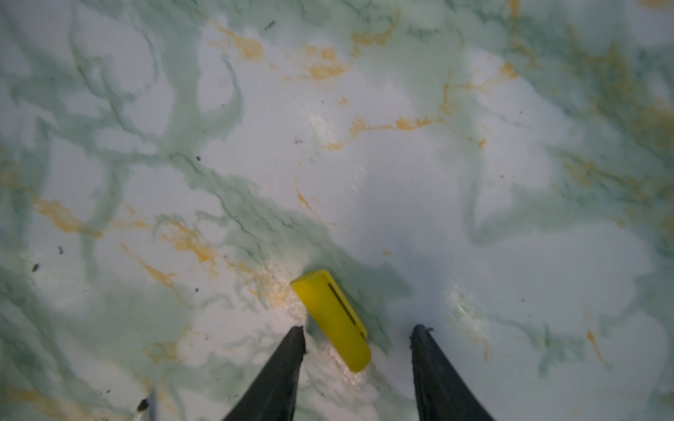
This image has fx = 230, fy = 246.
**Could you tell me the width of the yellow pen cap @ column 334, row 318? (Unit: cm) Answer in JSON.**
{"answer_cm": 1.4}

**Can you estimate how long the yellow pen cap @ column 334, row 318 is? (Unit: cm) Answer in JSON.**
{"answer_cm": 4.1}

